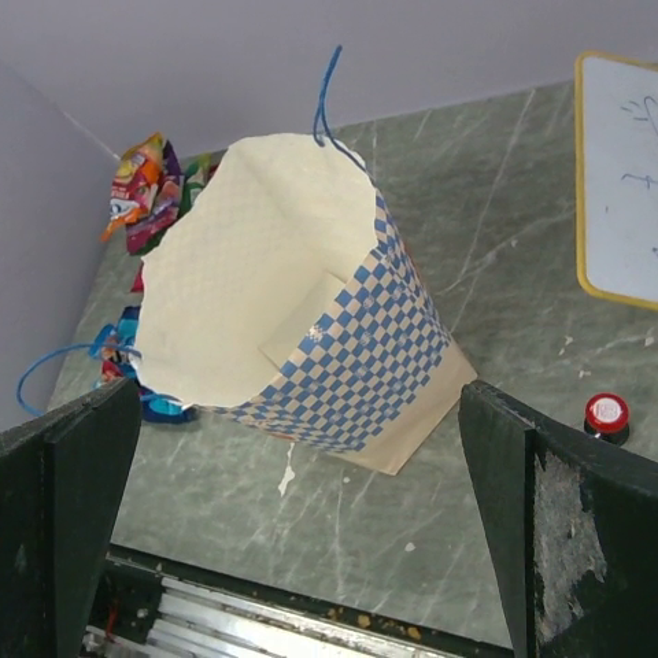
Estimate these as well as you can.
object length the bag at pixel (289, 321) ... 14.0 in
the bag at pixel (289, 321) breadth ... 8.2 in
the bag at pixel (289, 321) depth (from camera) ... 30.6 in
